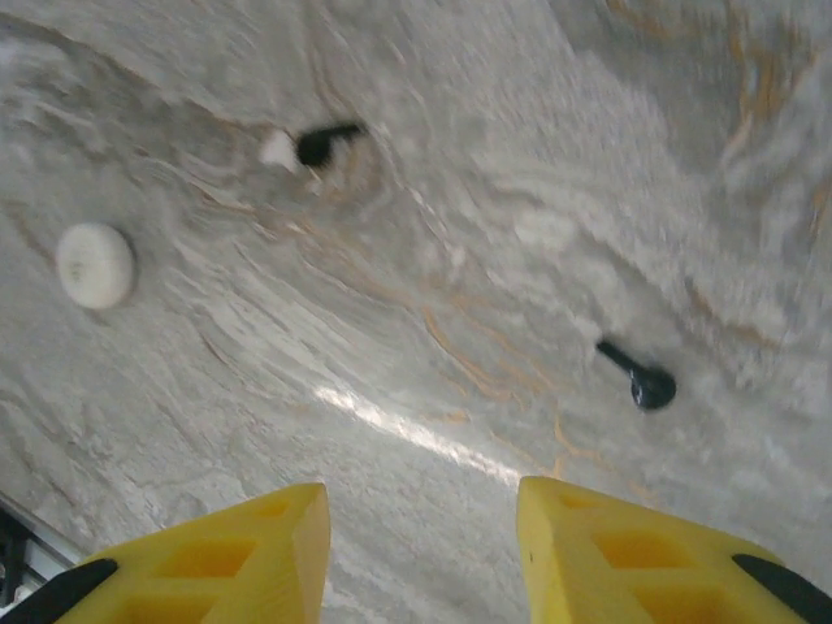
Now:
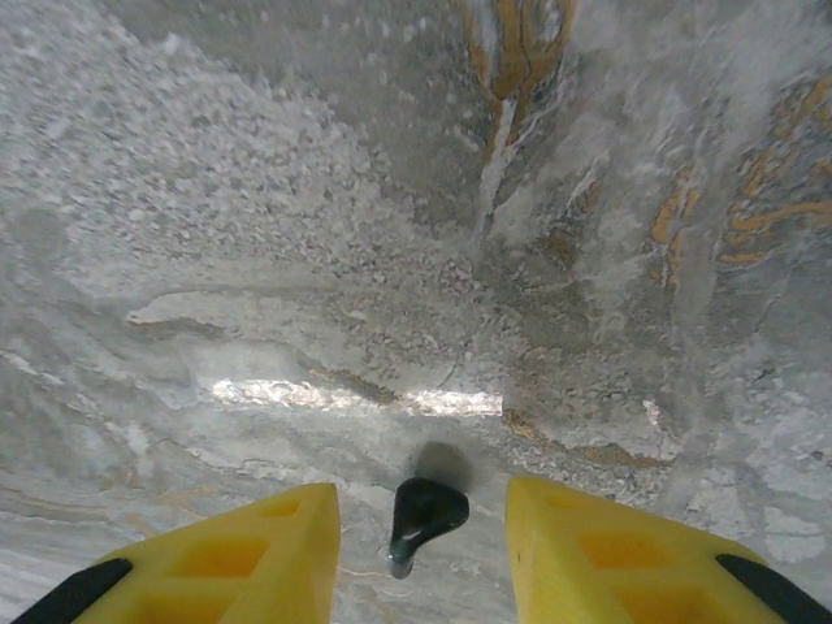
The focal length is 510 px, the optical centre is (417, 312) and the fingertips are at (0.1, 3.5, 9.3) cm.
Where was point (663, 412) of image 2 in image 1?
[791, 310]
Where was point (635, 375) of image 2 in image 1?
[779, 281]
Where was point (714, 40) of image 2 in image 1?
out of view
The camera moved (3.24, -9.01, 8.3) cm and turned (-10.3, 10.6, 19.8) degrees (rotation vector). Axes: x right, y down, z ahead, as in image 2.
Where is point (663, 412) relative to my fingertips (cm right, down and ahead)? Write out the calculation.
Same point in image 1: (791, 310)
Lens distortion: small
With the camera's turn undone = (791, 310) rotated by (10.3, -10.6, -19.8) degrees = (638, 120)
Disparity in y = 120 - 412 = -292 px
Pixels from centre = 120 - 312 = -192 px
Depth = (focal length * move down - pixels from centre * move ahead) / disparity = (510 * (-9.01) - (-192) * 8.3) / (-292) = (-4595.1 - (-1593.6)) / (-292) = -3001.5 / (-292) = 10.3 cm
Right of the camera = (x - centre x) * depth / focal length = (663 - 417) * 10.3 / 510 = 5.0 cm
Down from the camera = (y - centre y) * depth / focal length = (412 - 312) * 10.3 / 510 = 2.0 cm
From the fingertips = (right, down, depth) - fingertips = (5.0, 2.0, 10.3) - (0.1, 3.5, 9.3) = (4.9, -1.5, 1.0) cm
Is that point where the fingertips would close? maybe
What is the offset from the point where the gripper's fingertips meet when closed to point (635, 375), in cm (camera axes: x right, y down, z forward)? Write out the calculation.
Same point in image 1: (779, 281)
Lens distortion: small
With the camera's turn undone = (779, 281) rotated by (10.3, -10.6, -19.8) degrees = (622, 96)
Disparity in y = 96 - 375 = -279 px
Pixels from centre = 96 - 312 = -216 px
Depth = (focal length * move down - pixels from centre * move ahead) / disparity = (510 * (-9.01) - (-216) * 8.3) / (-279) = (-4595.1 - (-1792.8)) / (-279) = -2802.3 / (-279) = 10.0 cm
Right of the camera = (x - centre x) * depth / focal length = (635 - 417) * 10.0 / 510 = 4.3 cm
Down from the camera = (y - centre y) * depth / focal length = (375 - 312) * 10.0 / 510 = 1.2 cm
From the fingertips = (right, down, depth) - fingertips = (4.3, 1.2, 10.0) - (0.1, 3.5, 9.3) = (4.2, -2.3, 0.7) cm
Is that point where the fingertips would close? no
